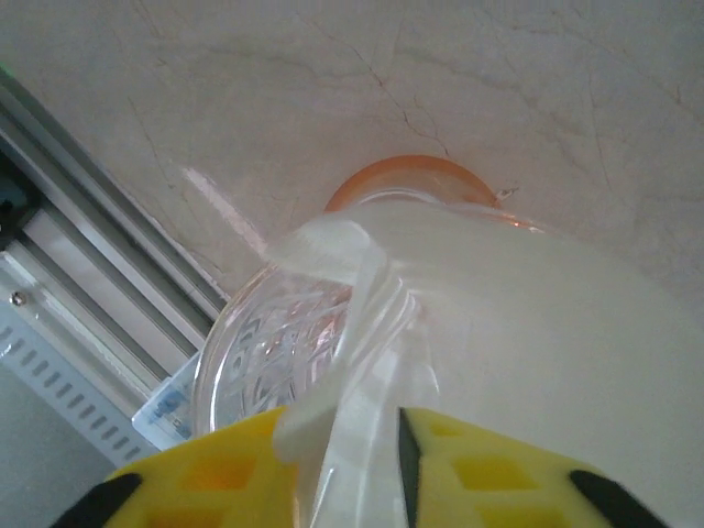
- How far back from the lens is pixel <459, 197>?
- ~23.6 cm
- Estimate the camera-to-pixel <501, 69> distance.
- ~21.8 cm
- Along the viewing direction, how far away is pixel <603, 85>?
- ~21.5 cm
